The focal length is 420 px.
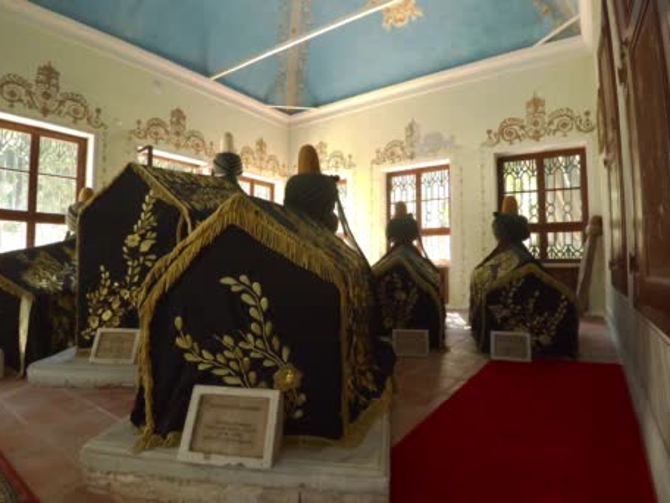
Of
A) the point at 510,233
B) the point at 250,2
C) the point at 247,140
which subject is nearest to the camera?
the point at 510,233

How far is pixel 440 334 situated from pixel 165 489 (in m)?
2.72

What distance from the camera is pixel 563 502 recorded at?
1.28 meters

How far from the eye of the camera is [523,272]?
317 centimetres

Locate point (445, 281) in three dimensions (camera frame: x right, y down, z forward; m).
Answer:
(1.95, 0.54, 7.53)

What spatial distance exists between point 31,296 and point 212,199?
136 centimetres

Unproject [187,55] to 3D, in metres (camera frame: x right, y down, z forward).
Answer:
(-2.60, -3.44, 7.17)

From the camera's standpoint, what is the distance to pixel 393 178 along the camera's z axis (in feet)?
27.5

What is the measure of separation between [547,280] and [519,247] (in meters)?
0.54

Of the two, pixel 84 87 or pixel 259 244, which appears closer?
pixel 259 244

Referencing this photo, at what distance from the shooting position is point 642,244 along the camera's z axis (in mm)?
1697

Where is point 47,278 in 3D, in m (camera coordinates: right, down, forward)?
(-2.07, 0.20, 2.87)

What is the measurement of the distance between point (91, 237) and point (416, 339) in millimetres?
2443

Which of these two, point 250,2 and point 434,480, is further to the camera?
point 250,2

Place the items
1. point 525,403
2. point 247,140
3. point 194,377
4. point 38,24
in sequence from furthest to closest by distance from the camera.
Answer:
point 247,140
point 38,24
point 525,403
point 194,377

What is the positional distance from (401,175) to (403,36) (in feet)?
8.08

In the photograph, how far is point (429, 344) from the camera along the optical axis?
11.6 feet

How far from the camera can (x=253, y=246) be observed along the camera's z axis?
4.52 ft

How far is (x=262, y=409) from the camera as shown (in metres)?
1.26

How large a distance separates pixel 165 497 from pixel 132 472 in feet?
0.42

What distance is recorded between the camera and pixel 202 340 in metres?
1.36

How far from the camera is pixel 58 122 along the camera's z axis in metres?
5.53

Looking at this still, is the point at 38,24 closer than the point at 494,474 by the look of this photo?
No
